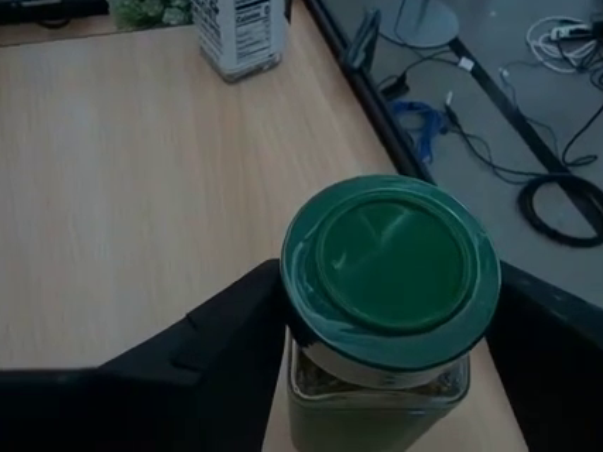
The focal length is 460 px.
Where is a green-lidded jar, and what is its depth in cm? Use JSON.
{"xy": [390, 267], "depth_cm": 8.8}
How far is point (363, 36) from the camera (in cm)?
50.8
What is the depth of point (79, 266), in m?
0.21
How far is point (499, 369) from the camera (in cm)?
9.4
